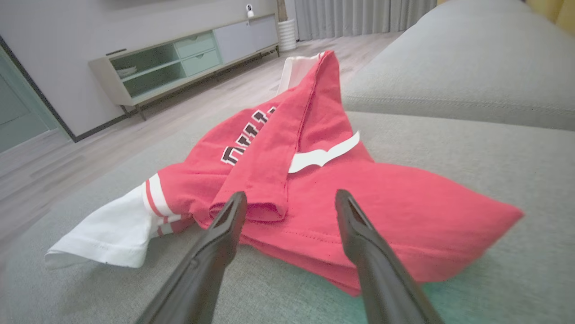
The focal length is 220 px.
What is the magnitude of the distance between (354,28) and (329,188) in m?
3.928

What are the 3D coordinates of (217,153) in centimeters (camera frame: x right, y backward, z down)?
(-7.4, -22.9, -2.8)

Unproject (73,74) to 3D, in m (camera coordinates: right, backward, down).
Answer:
(-1.628, -1.596, -0.801)

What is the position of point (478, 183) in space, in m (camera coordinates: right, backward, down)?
(0.157, -0.178, 0.003)

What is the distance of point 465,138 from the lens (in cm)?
23.9

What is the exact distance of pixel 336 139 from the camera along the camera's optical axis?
0.242 meters

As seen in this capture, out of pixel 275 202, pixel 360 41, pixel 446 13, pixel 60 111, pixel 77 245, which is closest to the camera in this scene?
pixel 275 202

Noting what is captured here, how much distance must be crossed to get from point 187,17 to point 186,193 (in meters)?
2.714

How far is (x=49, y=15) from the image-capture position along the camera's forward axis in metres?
1.391

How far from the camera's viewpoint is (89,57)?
5.381 ft

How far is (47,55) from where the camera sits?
1.445m

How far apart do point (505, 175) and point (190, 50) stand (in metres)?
2.390

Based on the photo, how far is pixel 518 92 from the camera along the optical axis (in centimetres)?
36.7

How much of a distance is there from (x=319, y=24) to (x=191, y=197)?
415.4 cm

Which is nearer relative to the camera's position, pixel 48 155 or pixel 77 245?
pixel 77 245

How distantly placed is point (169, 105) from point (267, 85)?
3.075 feet

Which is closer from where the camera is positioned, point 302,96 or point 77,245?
point 77,245

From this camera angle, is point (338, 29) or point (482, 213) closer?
point (482, 213)

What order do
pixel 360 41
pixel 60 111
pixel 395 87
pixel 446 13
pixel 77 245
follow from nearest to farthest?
pixel 77 245
pixel 395 87
pixel 446 13
pixel 60 111
pixel 360 41

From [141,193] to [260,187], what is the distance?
112 millimetres

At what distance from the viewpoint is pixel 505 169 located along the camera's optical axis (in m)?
0.186

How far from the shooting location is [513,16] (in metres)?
0.832

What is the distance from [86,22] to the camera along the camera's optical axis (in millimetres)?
1563
